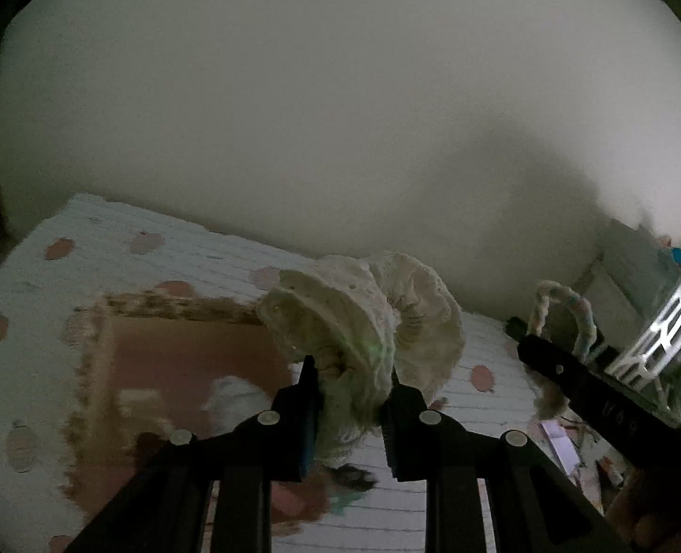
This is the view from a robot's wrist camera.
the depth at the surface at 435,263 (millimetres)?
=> 625 mm.
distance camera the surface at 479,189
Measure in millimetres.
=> 511 mm.
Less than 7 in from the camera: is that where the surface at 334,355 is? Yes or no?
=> Yes.
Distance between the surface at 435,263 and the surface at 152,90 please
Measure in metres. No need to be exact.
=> 0.72 m.
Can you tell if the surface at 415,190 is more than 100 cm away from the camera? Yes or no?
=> No.
